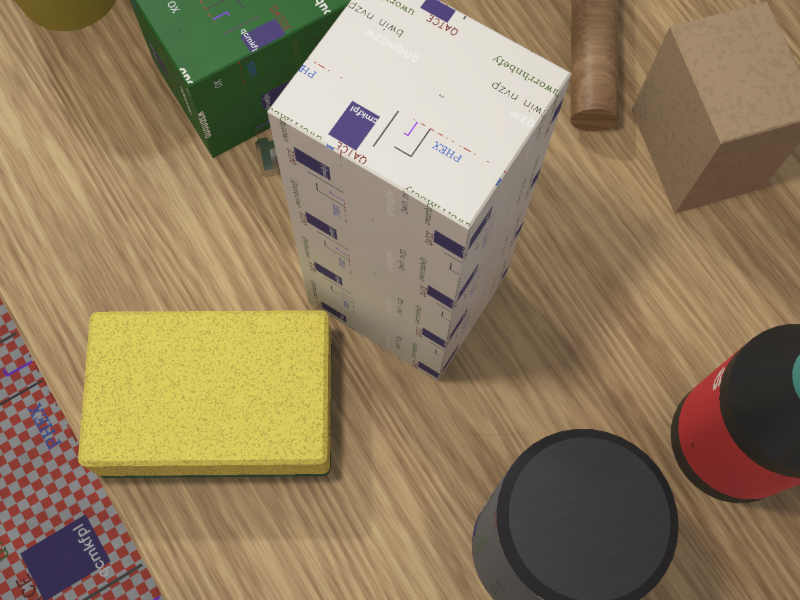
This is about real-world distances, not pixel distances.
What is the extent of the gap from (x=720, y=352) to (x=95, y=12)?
0.372 meters

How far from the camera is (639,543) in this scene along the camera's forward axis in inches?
14.99

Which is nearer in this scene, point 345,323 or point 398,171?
point 398,171

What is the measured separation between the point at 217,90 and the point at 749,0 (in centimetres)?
30.1

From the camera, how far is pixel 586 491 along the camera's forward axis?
1.267 feet

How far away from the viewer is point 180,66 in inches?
19.30

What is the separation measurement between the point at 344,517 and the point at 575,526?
151 mm

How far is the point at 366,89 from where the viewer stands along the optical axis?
0.348 meters

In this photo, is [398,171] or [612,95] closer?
[398,171]

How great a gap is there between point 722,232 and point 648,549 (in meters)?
0.224

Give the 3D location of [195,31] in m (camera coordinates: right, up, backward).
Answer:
(-0.095, 0.124, -0.496)

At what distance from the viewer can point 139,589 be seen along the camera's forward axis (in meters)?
1.181

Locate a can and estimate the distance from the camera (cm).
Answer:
[577, 522], 38.3 cm

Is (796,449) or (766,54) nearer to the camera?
(796,449)

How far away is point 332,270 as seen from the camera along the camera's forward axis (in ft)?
1.511

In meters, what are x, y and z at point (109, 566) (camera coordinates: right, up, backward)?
(-0.322, -0.296, -1.189)

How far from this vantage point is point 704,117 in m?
0.485

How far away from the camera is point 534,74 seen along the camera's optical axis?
350mm
